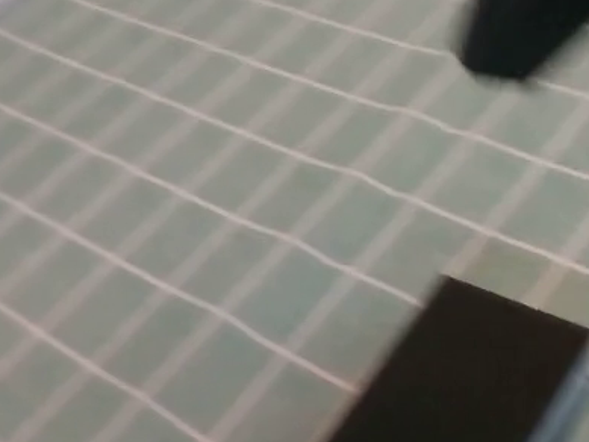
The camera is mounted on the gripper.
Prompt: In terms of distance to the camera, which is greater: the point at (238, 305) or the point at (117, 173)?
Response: The point at (117, 173).

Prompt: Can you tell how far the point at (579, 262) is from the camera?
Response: Approx. 377 millimetres.

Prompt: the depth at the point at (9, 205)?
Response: Approx. 504 millimetres.

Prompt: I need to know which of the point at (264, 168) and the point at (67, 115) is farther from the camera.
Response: The point at (67, 115).

